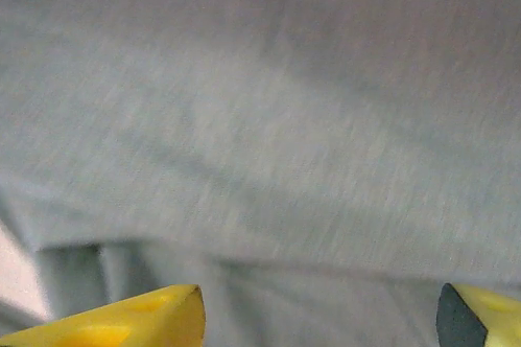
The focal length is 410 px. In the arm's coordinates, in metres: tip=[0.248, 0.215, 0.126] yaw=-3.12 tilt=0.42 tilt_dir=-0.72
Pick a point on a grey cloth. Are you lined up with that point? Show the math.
Grey cloth: at (362, 103)
Spot straight below the gripper: (394, 189)
Gap right in the image ~ -0.016 m
Gap up in the image ~ 0.040 m
Image right, in the arm's axes = (cos(yaw), sin(yaw)) = (cos(-3.12), sin(-3.12)) = (-1.000, -0.022)
Image up, in the arm's axes = (-sin(yaw), cos(yaw)) = (0.022, -1.000)
Move = gap right * image right + gap up * image up = -0.016 * (-1.000, -0.022) + 0.040 * (0.022, -1.000) = (0.017, -0.040) m
Goal = tip + move = (0.248, 0.215) + (0.017, -0.040) = (0.265, 0.175) m
Length of the move = sqrt(0.017**2 + (-0.040)**2) = 0.043 m
Lined up (within 0.02 m)? 0.043 >= 0.02, so no
